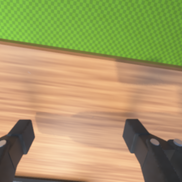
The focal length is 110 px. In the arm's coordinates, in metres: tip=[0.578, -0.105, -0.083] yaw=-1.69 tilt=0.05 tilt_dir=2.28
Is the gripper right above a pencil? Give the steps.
Pencil: pixel (38, 180)
Where the gripper would land: (79, 118)
Error right in the picture ≈ -0.056 m
Error up in the picture ≈ -0.104 m
Picture right, in the arm's axes = (cos(yaw), sin(yaw)) = (cos(-1.69), sin(-1.69)) = (-0.119, -0.993)
Picture up, in the arm's axes = (-sin(yaw), cos(yaw)) = (0.993, -0.119)
Move = error right × picture right + error up × picture up = -0.056 × (-0.119, -0.993) + (-0.104) × (0.993, -0.119) = (-0.097, 0.068) m
Target = tip + move = (0.578, -0.105) + (-0.097, 0.068) = (0.481, -0.037) m
Length of the move = √((-0.097)² + 0.068²) = 0.118 m
Lined up (within 0.02 m)? 0.118 ≥ 0.02, so no
